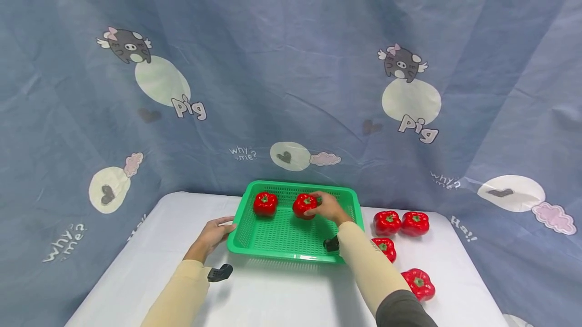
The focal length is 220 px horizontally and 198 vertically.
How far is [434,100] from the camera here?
46.6 centimetres

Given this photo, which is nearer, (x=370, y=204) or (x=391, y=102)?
(x=391, y=102)

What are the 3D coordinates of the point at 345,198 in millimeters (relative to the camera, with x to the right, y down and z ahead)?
(148, 123, 690)

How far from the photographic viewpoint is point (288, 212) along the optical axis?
0.735m

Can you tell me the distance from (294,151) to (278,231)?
0.281m

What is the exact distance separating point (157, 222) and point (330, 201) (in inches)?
21.53

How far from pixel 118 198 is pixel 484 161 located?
0.946 m

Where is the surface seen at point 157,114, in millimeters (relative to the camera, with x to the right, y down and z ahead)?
(-393, -152, 613)

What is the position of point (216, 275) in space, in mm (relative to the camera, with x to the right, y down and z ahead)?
(-166, 254, 446)

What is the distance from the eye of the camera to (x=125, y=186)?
0.593m

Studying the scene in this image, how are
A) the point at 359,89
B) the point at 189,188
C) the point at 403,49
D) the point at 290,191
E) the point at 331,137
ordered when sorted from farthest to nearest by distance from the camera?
1. the point at 189,188
2. the point at 290,191
3. the point at 331,137
4. the point at 359,89
5. the point at 403,49

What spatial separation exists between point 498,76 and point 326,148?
40.3 centimetres

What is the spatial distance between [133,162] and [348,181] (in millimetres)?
634

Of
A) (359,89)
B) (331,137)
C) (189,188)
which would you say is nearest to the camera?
(359,89)

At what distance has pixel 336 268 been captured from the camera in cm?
59.5

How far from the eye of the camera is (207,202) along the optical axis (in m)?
0.767

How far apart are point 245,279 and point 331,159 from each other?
42.8 cm

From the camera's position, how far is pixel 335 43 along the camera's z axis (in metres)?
0.463

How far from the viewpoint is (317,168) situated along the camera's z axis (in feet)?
2.264

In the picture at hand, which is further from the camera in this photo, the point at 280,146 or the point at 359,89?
the point at 280,146

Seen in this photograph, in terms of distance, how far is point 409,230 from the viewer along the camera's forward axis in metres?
0.660

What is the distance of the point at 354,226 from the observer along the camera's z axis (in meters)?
0.474

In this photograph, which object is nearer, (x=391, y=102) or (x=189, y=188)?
(x=391, y=102)
